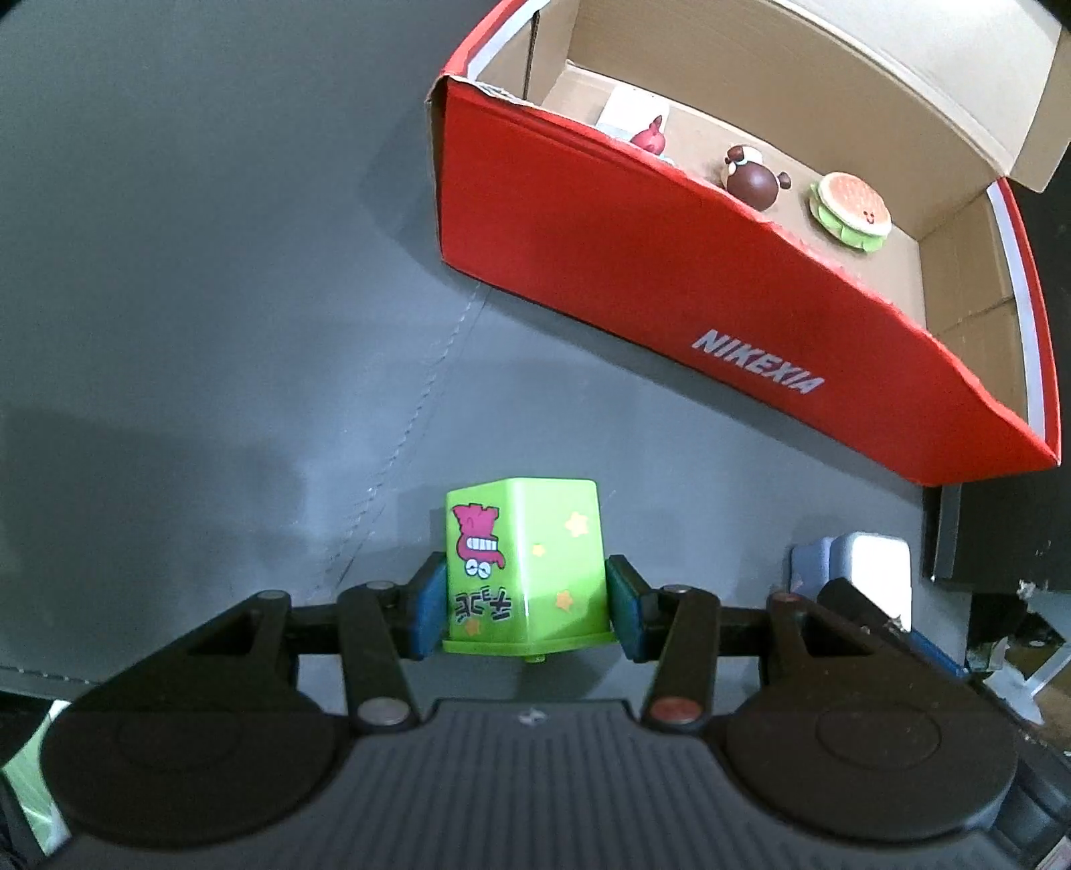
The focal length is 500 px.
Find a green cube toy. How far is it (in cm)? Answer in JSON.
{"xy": [526, 575], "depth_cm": 12.4}
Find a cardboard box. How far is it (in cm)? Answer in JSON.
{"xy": [916, 351], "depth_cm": 13.6}
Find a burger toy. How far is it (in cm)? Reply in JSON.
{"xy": [845, 203], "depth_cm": 23.8}
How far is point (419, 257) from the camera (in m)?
0.212
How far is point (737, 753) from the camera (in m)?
0.049
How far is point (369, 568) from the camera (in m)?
0.182
